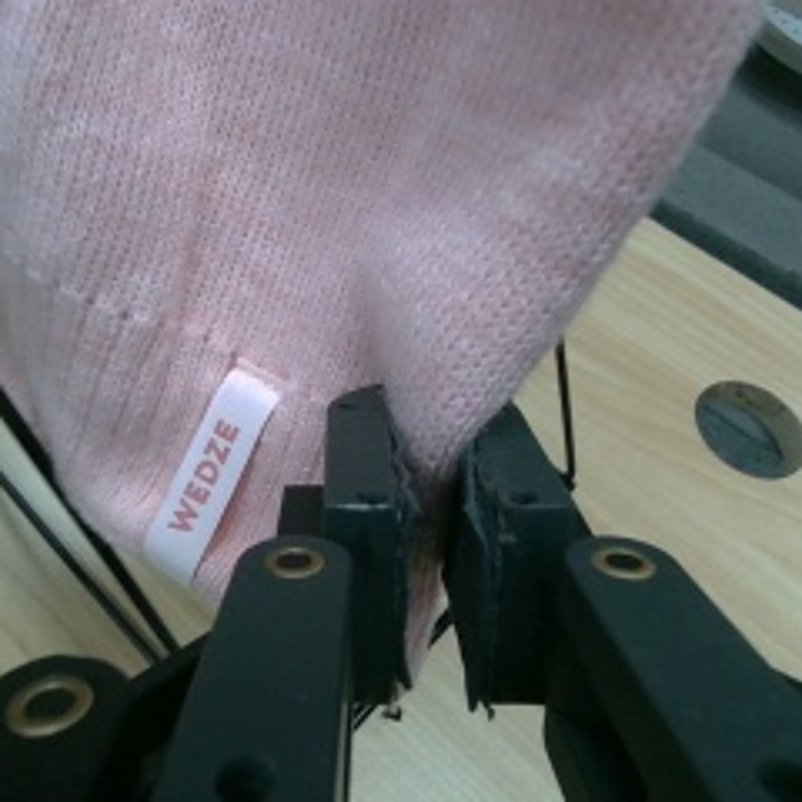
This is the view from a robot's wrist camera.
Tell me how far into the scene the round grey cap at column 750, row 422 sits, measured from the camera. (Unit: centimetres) Depth: 32.5 centimetres.
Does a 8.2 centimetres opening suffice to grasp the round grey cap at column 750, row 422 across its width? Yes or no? yes
